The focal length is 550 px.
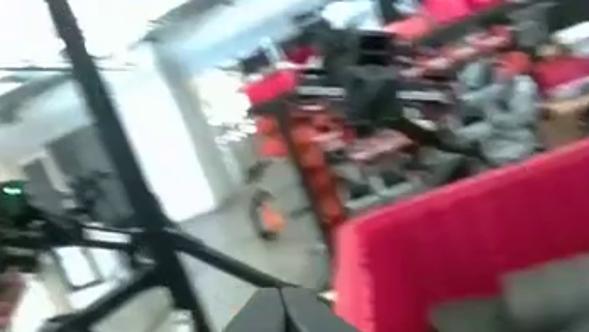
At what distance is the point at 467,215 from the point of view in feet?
1.978

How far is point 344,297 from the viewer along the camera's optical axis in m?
0.415

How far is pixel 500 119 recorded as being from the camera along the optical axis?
2.315 metres

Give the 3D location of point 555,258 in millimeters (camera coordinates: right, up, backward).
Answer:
(270, -98, -601)

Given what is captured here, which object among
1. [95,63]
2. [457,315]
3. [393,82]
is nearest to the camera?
[457,315]

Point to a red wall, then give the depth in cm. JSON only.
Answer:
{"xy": [561, 187], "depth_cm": 59.4}

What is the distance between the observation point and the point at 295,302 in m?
0.094

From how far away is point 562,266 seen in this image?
46.0cm

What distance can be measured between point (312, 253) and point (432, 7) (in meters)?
1.485

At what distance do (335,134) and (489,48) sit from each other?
70.9 centimetres

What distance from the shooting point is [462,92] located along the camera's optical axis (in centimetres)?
235.3

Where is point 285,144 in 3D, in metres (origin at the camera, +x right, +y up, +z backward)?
(-0.060, 0.105, -2.892)

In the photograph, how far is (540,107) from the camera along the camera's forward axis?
2351mm

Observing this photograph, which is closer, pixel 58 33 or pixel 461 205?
pixel 461 205

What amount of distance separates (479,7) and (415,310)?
1940 mm

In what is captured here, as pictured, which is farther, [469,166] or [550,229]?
[469,166]

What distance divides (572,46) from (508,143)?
0.520 meters

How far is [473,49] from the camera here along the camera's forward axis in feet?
7.632
